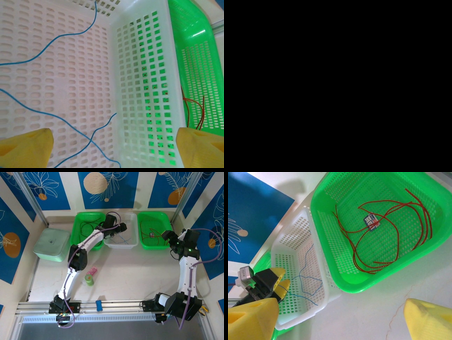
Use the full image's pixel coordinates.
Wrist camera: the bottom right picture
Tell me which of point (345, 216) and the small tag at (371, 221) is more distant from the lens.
Probably point (345, 216).
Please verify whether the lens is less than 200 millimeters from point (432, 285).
No.
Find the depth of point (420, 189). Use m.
Roughly 0.254 meters.
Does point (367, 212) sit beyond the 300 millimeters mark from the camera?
Yes.
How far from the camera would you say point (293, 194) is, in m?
Approximately 0.469 meters.
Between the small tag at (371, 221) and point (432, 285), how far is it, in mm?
It comes to 222 millimeters.
